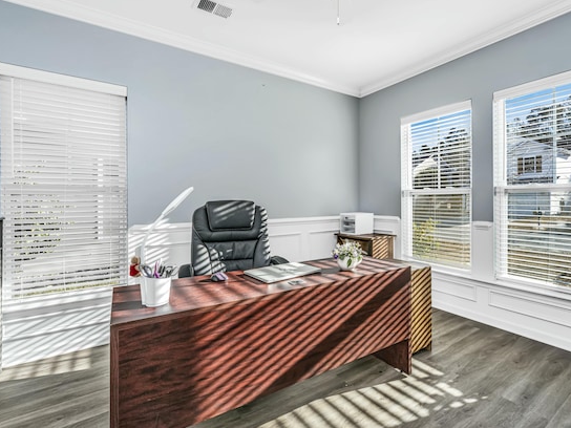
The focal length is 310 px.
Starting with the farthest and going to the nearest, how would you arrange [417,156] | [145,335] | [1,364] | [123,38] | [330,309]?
[417,156]
[123,38]
[1,364]
[330,309]
[145,335]

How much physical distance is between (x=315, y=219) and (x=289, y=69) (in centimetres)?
188

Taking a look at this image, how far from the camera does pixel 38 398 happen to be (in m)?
2.02

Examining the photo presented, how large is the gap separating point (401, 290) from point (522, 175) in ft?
5.94

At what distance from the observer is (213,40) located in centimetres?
317

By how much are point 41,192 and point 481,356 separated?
3772mm

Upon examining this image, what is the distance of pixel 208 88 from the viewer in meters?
3.29

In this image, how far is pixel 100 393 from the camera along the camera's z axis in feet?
6.73

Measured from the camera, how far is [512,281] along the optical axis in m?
2.91

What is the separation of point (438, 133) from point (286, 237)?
2.18 metres

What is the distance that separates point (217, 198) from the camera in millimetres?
3354

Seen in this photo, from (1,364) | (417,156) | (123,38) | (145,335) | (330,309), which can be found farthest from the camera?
(417,156)

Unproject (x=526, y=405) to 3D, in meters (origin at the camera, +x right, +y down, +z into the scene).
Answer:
(1.46, 1.16, 1.84)

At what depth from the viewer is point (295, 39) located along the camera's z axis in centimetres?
312

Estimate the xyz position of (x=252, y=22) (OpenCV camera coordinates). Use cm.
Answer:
(-29, -172, 283)

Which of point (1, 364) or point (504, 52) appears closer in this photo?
point (1, 364)

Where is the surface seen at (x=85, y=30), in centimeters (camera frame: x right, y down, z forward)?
(-168, -154, 270)

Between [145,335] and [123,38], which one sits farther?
[123,38]

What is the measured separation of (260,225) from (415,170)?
7.44 feet

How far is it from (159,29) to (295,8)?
1304 mm

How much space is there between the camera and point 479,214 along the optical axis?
3.16 m

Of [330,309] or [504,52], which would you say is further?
[504,52]

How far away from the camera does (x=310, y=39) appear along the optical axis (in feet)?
10.2
